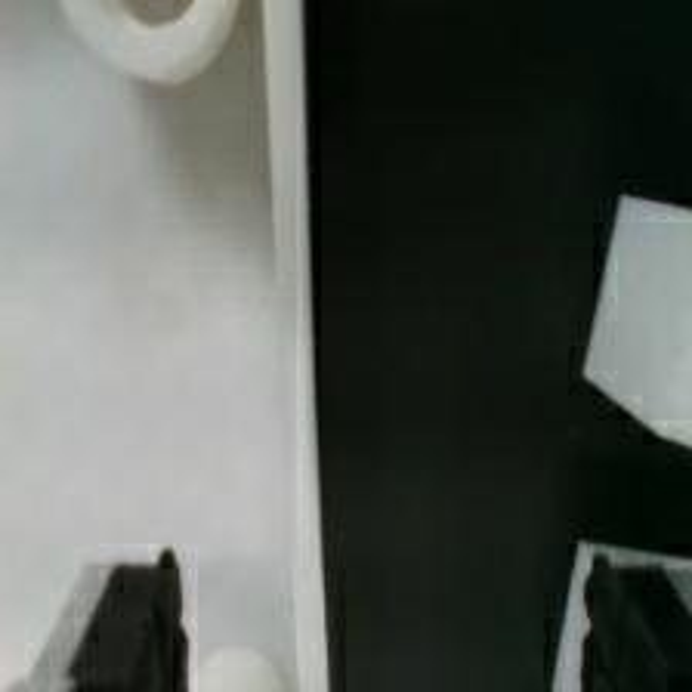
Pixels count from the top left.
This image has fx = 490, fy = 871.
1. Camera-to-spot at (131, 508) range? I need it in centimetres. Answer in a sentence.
In this image, the depth of the spot at (131, 508) is roughly 12.9 cm.
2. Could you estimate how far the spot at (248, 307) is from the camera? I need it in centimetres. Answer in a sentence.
Seen from the camera, the spot at (248, 307) lies at a depth of 12.6 cm.
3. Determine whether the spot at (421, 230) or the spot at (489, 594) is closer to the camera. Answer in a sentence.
Of the two, the spot at (421, 230) and the spot at (489, 594), the one nearest the camera is the spot at (421, 230).
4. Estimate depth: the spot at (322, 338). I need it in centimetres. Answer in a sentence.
Relative to the camera, the spot at (322, 338) sits at a depth of 13.0 cm.
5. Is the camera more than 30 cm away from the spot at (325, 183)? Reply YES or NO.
NO
